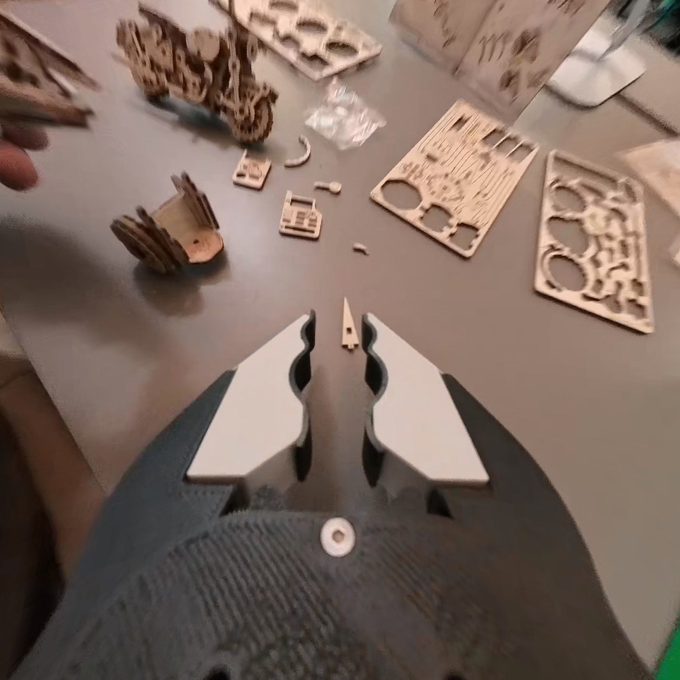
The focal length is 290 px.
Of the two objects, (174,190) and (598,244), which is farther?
(598,244)

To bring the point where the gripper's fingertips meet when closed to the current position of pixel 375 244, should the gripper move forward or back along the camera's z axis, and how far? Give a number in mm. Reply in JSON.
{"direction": "forward", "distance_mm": 55}

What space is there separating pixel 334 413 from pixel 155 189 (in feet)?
0.65

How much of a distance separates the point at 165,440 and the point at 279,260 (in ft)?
0.47

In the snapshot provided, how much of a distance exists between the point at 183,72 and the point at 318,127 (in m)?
0.10

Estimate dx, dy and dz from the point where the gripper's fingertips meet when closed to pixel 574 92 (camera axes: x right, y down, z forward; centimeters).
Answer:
(25.4, -25.4, 15.7)

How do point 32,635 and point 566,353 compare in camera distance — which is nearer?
point 32,635

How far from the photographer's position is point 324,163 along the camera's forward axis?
230 millimetres

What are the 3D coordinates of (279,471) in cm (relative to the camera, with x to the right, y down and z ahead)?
(-1.4, 3.1, 6.8)

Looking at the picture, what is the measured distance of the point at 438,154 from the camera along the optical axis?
24.7 cm

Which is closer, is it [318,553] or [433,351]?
[318,553]

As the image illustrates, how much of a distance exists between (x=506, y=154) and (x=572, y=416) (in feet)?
0.77

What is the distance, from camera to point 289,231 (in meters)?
0.20

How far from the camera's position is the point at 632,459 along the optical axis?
174mm

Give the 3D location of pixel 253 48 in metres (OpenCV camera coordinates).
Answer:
(-0.060, -0.203, 0.199)

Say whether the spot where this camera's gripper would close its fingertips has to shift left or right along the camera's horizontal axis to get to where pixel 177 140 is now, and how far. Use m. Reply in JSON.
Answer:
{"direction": "left", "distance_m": 0.124}

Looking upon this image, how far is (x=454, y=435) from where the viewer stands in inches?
2.86

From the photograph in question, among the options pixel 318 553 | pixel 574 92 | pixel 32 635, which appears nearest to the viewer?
pixel 318 553

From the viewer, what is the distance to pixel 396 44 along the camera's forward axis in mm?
305

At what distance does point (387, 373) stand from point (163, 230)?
0.454 feet

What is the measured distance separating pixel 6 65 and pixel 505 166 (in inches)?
12.05

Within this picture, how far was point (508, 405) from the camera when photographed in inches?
6.94

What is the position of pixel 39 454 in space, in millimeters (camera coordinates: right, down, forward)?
(-191, 73, 182)

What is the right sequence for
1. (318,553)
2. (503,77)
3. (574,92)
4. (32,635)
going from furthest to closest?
1. (574,92)
2. (503,77)
3. (32,635)
4. (318,553)

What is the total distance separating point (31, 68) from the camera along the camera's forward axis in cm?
8.4

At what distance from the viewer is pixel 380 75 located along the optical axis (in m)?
0.28

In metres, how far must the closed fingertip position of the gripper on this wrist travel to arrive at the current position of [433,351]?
0.07
